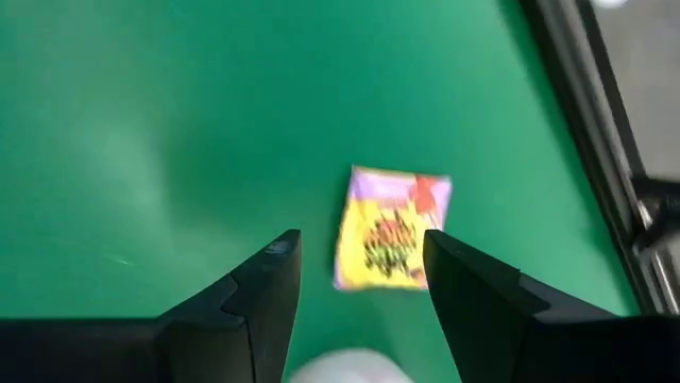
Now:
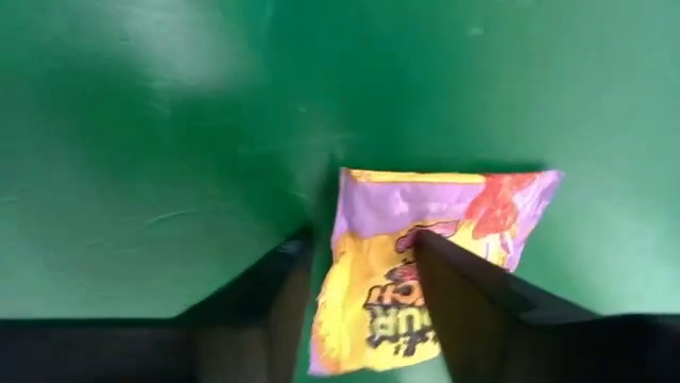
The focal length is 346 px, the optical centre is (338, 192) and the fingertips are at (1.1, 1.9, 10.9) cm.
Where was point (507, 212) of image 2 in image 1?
[429, 198]
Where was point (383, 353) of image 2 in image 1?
[375, 272]
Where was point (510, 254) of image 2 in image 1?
[436, 226]
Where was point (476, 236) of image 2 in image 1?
[417, 211]
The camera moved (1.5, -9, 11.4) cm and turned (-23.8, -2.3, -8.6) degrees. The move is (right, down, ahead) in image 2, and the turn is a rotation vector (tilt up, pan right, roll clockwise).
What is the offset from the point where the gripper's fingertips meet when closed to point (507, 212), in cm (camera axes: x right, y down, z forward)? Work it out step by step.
Match in image 1: (429, 198)
Lens distortion: small
Corrected for the turn = (429, 198) rotated by (23.8, 2.3, 8.6) degrees = (461, 63)
Shift in y = 63 − 212 = -149 px
Pixels from centre = 63 − 192 = -129 px
Depth = (focal length × move down − pixels from centre × move ahead) / shift = (346 × (-9) − (-129) × 11.4) / (-149) = (-3114 − (-1470.6)) / (-149) = -1643.4 / (-149) = 11.0 cm
Right of the camera = (x − centre x) × depth / focal length = (507 − 338) × 11.0 / 346 = 5.4 cm
Down from the camera = (y − centre y) × depth / focal length = (212 − 192) × 11.0 / 346 = 0.6 cm
Offset = (right, down, depth) − fingertips = (5.4, 0.6, 11.0) − (1.1, 1.9, 10.9) = (4.3, -1.3, 0.1) cm
If I closed now, would that point be between the fingertips? maybe
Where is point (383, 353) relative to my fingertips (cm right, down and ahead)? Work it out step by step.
Match in image 1: (375, 272)
Lens distortion: small
Corrected for the turn = (375, 272) rotated by (23.8, 2.3, 8.6) degrees = (387, 132)
Shift in y = 132 − 353 = -221 px
Pixels from centre = 132 − 192 = -60 px
Depth = (focal length × move down − pixels from centre × move ahead) / shift = (346 × (-9) − (-60) × 11.4) / (-221) = (-3114 − (-684)) / (-221) = -2430 / (-221) = 11.0 cm
Right of the camera = (x − centre x) × depth / focal length = (383 − 338) × 11.0 / 346 = 1.4 cm
Down from the camera = (y − centre y) × depth / focal length = (353 − 192) × 11.0 / 346 = 5.1 cm
Offset = (right, down, depth) − fingertips = (1.4, 5.1, 11.0) − (1.1, 1.9, 10.9) = (0.3, 3.2, 0.1) cm
If I closed now, would that point be between the fingertips? no
